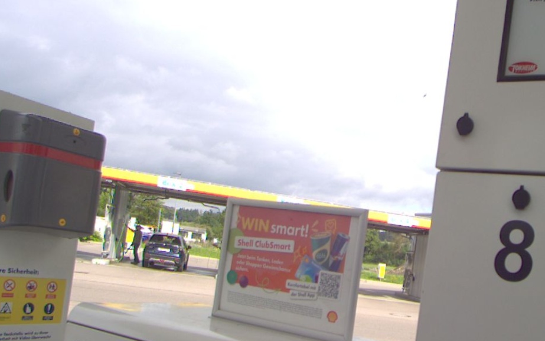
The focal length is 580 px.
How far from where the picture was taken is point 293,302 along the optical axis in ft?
61.4

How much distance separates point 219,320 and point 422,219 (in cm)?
1456

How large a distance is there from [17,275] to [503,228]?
19.4 m

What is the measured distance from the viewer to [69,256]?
92.2 inches

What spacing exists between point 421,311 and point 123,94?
855 inches

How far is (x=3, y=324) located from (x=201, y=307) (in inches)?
267

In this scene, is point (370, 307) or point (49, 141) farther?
point (370, 307)

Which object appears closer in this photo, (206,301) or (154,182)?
(206,301)

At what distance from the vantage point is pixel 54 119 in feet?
7.61

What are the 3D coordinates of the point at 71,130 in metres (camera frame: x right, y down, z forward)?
(-0.74, -0.13, 2.37)

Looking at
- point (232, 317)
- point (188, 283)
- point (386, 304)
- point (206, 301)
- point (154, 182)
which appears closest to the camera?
point (232, 317)

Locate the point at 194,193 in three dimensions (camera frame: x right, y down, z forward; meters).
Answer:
(-3.49, 1.09, 27.87)

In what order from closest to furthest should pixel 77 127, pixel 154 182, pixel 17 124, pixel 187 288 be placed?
1. pixel 17 124
2. pixel 77 127
3. pixel 187 288
4. pixel 154 182

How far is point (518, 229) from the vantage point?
80.5 feet

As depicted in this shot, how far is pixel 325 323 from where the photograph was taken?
14.8 m

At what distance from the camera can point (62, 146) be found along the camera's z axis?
2.12m

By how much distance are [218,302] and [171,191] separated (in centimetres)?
1323

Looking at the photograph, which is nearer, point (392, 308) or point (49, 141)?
point (49, 141)

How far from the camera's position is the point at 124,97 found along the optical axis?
7.27 feet

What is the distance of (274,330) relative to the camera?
12520mm

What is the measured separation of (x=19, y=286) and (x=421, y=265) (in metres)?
18.8

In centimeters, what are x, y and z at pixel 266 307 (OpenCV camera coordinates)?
(-17, 378, 1655)

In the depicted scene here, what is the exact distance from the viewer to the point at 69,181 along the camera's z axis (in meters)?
2.16
